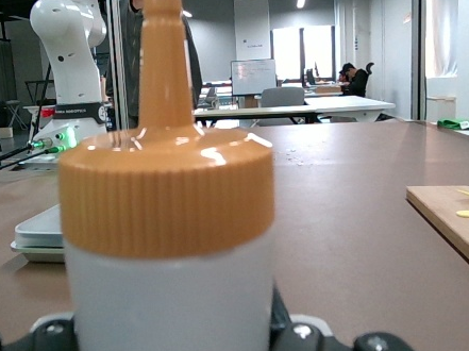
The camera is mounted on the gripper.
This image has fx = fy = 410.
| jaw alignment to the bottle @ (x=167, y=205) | 0 mm to the left, then 56 mm up |
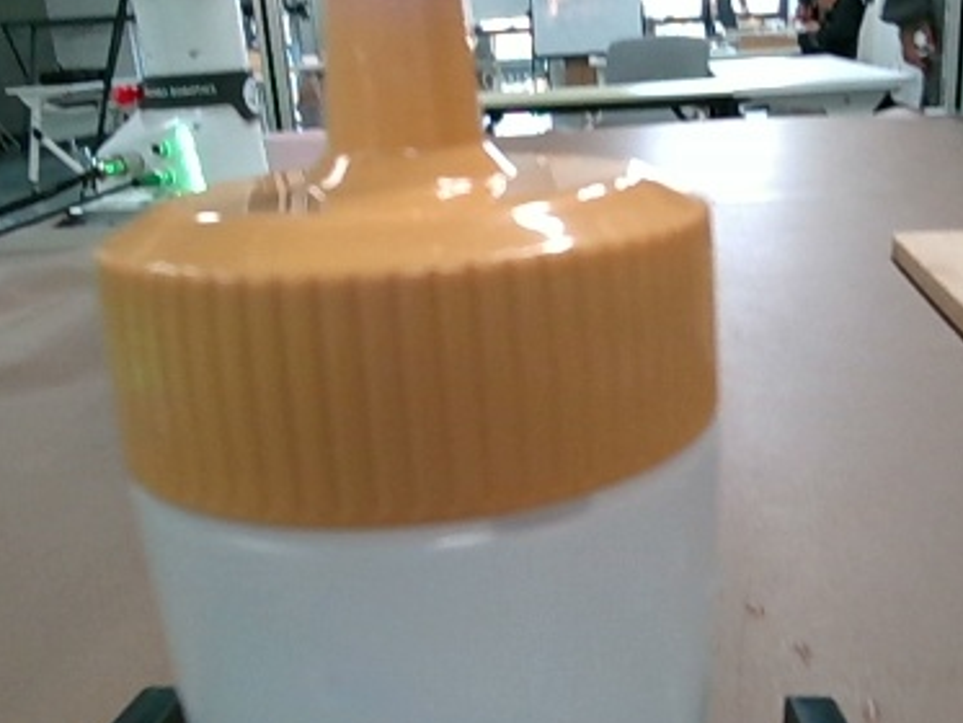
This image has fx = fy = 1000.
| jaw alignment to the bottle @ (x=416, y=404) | 0 mm to the left, then 67 mm up |
